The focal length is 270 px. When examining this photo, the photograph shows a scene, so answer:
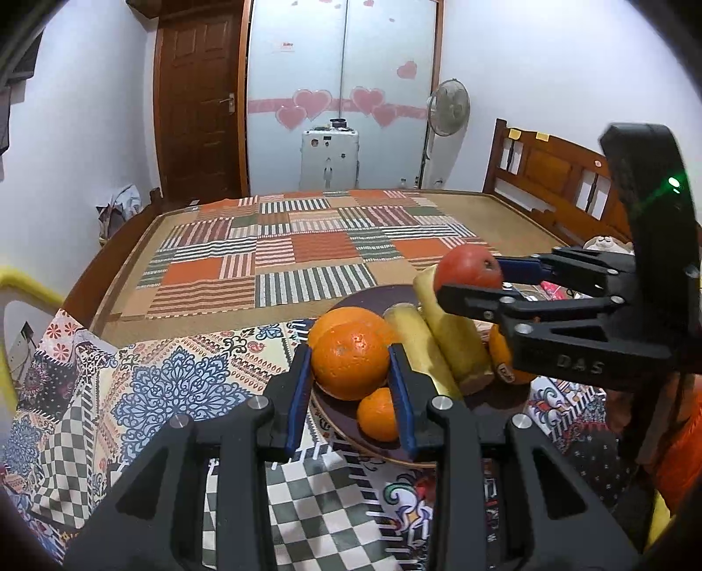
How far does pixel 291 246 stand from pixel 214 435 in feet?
2.457

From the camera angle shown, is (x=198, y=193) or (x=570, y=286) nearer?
(x=570, y=286)

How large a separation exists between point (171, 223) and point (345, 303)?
1017 millimetres

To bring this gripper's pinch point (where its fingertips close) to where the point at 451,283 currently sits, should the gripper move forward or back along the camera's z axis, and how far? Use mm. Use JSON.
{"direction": "forward", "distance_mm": 19}

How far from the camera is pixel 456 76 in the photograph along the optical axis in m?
1.503

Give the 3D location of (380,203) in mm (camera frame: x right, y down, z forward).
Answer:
(125, -351, 1145)

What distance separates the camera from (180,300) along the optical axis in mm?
552

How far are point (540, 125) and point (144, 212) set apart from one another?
6.442ft

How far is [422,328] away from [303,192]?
1.132 metres

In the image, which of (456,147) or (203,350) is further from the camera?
(456,147)

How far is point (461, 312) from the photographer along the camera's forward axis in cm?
14.2

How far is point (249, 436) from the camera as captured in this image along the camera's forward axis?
2.39 inches

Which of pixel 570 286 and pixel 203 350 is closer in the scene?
pixel 570 286

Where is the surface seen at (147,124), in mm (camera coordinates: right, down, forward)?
(-1899, -1469, 1627)

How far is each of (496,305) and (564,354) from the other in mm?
50

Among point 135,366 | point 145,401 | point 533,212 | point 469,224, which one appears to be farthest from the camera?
point 533,212

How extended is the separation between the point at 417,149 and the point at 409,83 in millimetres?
590

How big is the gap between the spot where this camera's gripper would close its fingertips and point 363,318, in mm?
54

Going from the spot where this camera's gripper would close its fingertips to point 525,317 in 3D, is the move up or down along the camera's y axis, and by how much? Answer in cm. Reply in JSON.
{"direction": "up", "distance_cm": 1.9}

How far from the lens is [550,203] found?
1088 millimetres

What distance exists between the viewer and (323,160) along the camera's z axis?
61.44 inches

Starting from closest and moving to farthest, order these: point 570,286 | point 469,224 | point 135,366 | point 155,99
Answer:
point 570,286, point 135,366, point 469,224, point 155,99

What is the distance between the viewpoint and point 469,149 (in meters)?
1.628

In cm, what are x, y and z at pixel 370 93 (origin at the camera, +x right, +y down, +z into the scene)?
(14.3, -143.6, 167.3)

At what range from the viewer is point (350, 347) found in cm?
10.3

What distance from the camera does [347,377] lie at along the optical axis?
9.9cm

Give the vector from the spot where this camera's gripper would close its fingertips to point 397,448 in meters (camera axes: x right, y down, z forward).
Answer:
(0.029, 0.071, 0.018)
